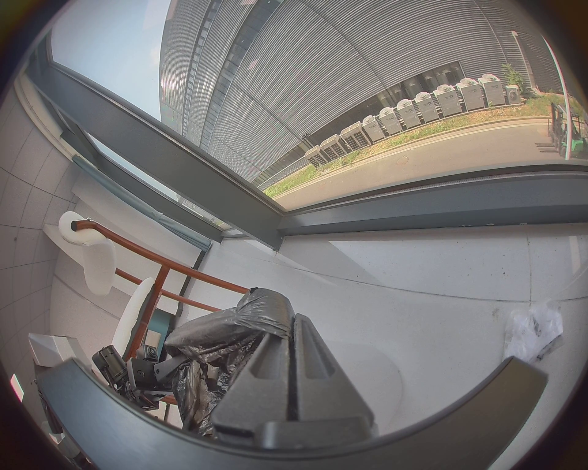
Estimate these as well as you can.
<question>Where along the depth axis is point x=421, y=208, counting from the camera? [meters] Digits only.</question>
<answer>0.265</answer>
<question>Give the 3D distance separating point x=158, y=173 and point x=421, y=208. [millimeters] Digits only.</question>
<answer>770</answer>
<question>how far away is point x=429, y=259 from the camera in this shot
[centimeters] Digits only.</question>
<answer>25.5</answer>
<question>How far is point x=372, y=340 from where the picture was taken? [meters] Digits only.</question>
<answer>0.263</answer>
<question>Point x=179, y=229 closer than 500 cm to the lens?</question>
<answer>Yes.</answer>
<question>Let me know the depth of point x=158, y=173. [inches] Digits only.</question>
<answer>17.2</answer>
